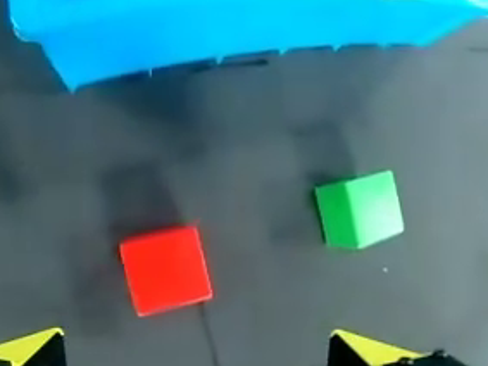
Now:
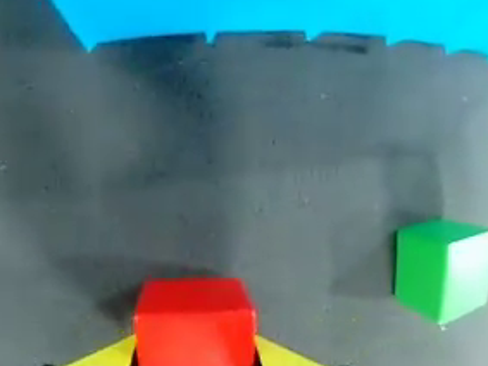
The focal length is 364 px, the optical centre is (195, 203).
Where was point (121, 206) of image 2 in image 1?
[103, 196]
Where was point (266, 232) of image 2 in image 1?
[211, 202]
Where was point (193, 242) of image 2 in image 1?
[158, 216]
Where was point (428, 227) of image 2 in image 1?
[340, 181]
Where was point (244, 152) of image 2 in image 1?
[185, 147]
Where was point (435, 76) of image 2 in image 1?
[331, 69]
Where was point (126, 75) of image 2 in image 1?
[97, 105]
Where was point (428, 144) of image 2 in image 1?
[333, 121]
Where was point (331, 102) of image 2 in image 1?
[245, 103]
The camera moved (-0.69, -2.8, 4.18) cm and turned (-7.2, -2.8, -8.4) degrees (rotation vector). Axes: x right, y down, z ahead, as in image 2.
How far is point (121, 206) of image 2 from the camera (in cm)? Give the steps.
In image 1: (103, 196)
Lens distortion: small
With the camera's turn undone = (103, 196) rotated by (7.2, 2.8, 8.4) degrees = (126, 138)
Disparity in y = 138 - 206 = -68 px
Pixels from centre = 138 - 203 = -65 px
Depth = (focal length × move down - pixels from centre × move ahead) / disparity = (364 × (-2.8) - (-65) × 4.18) / (-68) = (-1019.2 - (-271.7)) / (-68) = -747.5 / (-68) = 11.0 cm
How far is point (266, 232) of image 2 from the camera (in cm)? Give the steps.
In image 1: (211, 202)
Lens distortion: small
With the camera's turn undone = (211, 202) rotated by (7.2, 2.8, 8.4) degrees = (232, 160)
Disparity in y = 160 - 232 = -72 px
Pixels from centre = 160 - 203 = -43 px
Depth = (focal length × move down - pixels from centre × move ahead) / disparity = (364 × (-2.8) - (-43) × 4.18) / (-72) = (-1019.2 - (-179.74)) / (-72) = -839.46 / (-72) = 11.7 cm
